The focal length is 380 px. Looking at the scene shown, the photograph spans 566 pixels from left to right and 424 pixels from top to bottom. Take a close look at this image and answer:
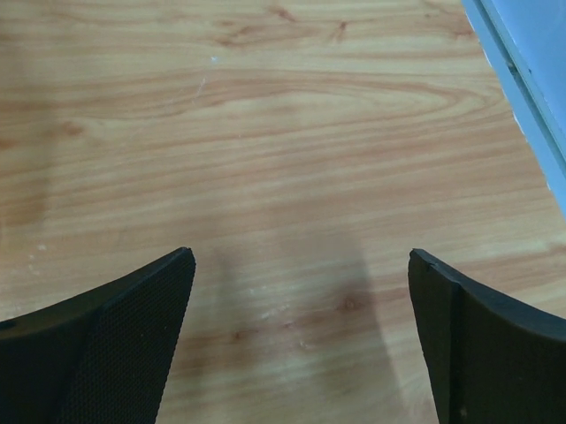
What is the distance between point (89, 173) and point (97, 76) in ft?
0.18

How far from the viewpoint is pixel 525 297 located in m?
0.19

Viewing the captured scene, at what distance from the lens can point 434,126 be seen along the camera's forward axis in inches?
8.85

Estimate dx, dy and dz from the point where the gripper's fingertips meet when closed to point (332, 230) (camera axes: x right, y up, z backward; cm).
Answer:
(1.8, 1.0, -4.2)

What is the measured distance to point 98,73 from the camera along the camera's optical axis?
0.21 metres

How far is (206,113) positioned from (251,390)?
13.8cm

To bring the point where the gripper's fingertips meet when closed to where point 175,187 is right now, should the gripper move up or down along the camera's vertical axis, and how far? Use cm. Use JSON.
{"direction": "up", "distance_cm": 3.0}

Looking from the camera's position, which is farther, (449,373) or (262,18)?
(262,18)

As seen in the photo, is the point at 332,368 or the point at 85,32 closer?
the point at 332,368

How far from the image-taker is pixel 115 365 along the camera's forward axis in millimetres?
96

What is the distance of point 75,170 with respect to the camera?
18.5 cm

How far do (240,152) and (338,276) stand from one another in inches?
3.18

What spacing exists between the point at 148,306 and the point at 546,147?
0.880 ft

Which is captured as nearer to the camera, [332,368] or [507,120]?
[332,368]

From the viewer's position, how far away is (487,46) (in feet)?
0.91

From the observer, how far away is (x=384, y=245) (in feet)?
0.63

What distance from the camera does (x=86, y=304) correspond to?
3.75 inches

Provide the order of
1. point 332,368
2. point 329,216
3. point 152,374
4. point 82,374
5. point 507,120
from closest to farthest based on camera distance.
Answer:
1. point 82,374
2. point 152,374
3. point 332,368
4. point 329,216
5. point 507,120

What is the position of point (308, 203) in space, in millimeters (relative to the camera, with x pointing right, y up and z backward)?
(13, 4, -195)

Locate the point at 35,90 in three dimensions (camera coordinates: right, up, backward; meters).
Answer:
(-0.122, 0.060, -0.197)

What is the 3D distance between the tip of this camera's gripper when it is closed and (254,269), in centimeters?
3.7

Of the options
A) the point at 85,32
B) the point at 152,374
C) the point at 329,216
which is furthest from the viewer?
the point at 85,32

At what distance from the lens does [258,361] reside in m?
0.17

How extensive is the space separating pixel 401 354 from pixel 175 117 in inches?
6.40

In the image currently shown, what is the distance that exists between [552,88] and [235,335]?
0.32 m

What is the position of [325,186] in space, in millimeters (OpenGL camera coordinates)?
(22, 13, -200)

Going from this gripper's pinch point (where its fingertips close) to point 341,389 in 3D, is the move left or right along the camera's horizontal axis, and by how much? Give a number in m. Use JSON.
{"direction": "right", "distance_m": 0.019}
